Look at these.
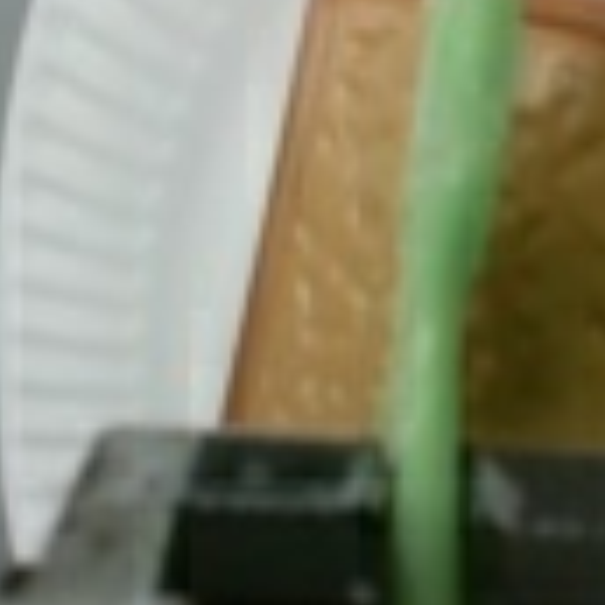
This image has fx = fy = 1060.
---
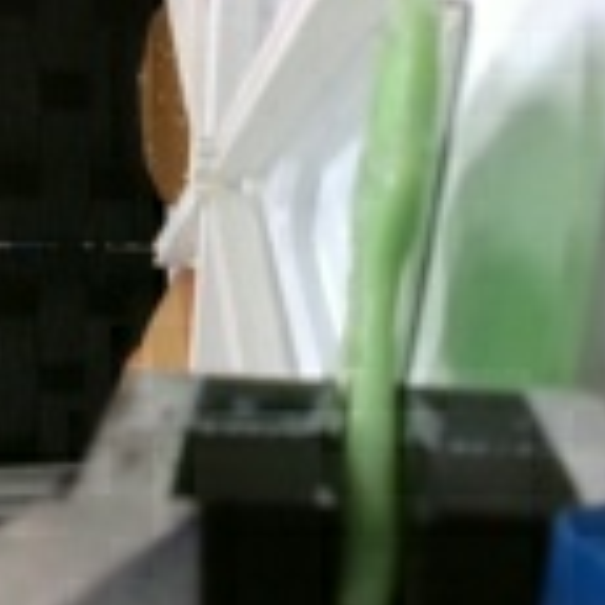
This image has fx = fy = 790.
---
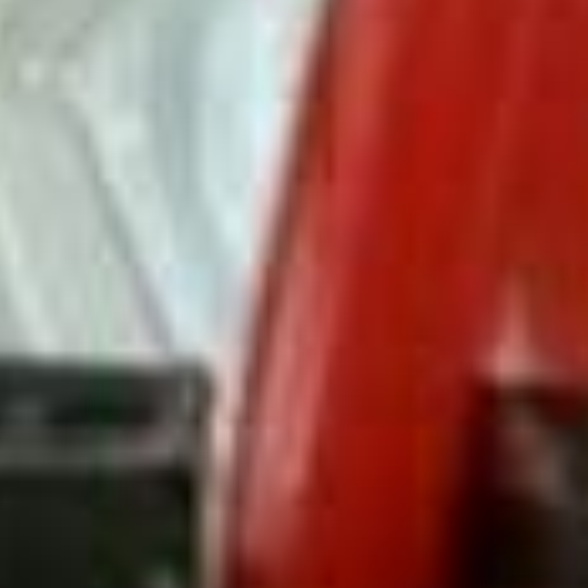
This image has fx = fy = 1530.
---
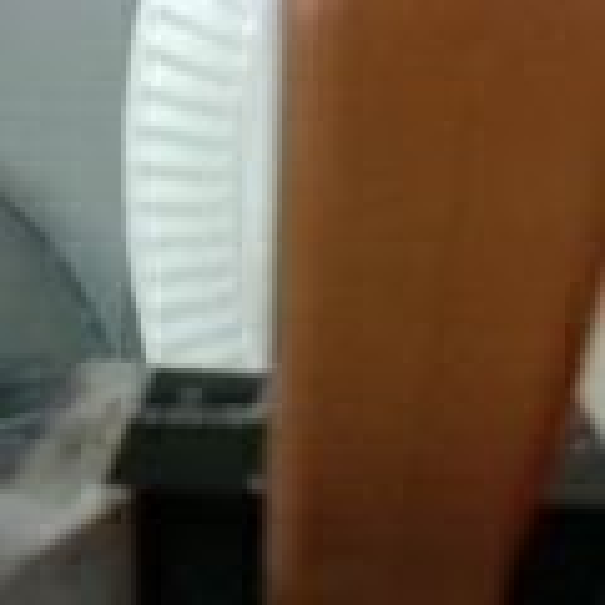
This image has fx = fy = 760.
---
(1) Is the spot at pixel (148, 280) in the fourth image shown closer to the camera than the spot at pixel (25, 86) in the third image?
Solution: No
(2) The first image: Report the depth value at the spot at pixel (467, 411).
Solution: 11.8 cm
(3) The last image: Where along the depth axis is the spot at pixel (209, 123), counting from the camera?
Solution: 18.1 cm
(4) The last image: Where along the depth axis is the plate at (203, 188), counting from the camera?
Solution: 18.5 cm
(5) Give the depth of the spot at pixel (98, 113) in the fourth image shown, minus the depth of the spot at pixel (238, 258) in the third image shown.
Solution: 8.5 cm
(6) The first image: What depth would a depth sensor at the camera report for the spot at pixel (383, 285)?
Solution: 12.7 cm
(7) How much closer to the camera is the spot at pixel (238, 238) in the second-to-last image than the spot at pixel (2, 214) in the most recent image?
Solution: 12.2 cm
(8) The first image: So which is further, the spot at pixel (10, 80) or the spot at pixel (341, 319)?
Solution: The spot at pixel (10, 80)
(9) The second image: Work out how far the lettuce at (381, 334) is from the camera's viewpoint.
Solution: 7.7 cm
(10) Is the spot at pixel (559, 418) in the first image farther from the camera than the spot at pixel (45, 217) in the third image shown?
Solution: No
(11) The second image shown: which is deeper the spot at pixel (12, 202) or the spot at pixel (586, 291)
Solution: The spot at pixel (12, 202)
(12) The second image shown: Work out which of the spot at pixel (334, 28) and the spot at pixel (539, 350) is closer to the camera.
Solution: The spot at pixel (539, 350)
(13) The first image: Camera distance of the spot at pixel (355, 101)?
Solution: 12.8 cm
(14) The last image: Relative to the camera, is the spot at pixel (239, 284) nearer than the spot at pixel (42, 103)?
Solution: Yes
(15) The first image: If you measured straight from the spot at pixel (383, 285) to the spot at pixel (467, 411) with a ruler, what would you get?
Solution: 1.9 cm
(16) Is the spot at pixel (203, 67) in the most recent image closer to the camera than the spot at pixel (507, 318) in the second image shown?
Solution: No
